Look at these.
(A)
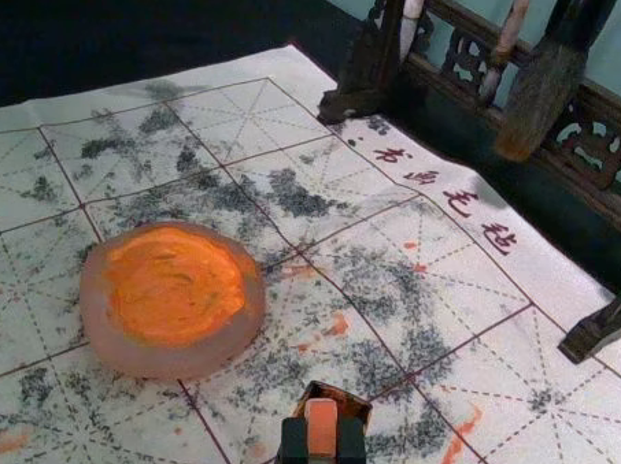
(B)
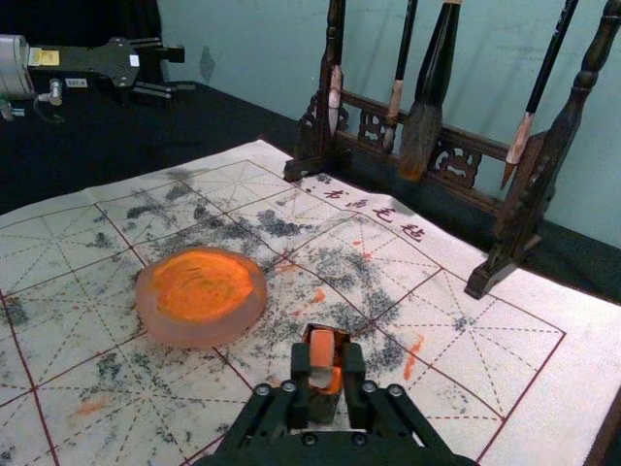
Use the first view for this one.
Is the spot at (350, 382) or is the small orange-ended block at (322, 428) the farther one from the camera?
the spot at (350, 382)
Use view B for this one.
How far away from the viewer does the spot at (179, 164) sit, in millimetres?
roughly 492 millimeters
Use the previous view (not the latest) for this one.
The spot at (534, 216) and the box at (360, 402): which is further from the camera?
the spot at (534, 216)
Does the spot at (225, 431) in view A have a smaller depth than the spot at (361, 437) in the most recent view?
no
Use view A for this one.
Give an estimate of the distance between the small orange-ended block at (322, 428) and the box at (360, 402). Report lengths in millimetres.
roughly 65 millimeters
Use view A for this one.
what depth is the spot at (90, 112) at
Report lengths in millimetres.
roughly 414 millimeters
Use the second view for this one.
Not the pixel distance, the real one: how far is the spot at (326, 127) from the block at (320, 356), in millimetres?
roughly 333 millimeters
